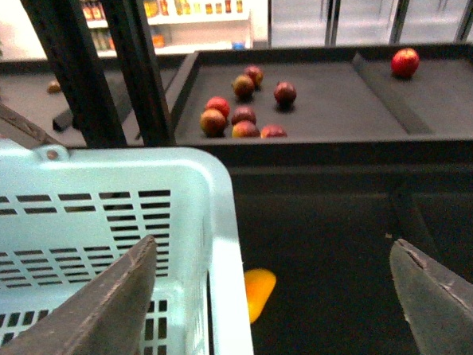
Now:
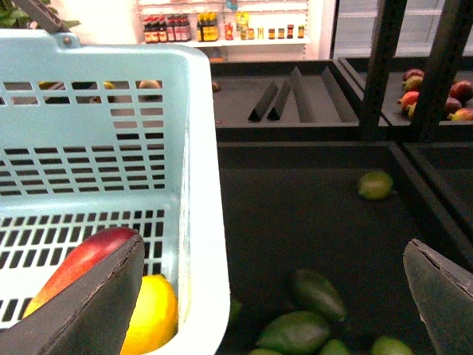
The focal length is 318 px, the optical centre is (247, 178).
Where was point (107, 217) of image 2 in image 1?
hidden
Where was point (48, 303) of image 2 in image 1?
on the gripper
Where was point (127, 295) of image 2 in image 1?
on the gripper
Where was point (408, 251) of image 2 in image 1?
on the gripper
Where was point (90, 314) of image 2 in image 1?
on the gripper
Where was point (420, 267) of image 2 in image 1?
on the gripper
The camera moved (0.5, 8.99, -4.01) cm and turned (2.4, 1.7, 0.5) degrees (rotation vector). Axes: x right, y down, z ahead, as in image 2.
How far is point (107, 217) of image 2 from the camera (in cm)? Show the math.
Same point in image 1: hidden, so can't triangulate
Estimated depth: about 37.9 cm
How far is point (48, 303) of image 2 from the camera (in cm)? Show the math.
Same point in image 1: it moves with the camera, so can't triangulate
Estimated depth: about 6.9 cm
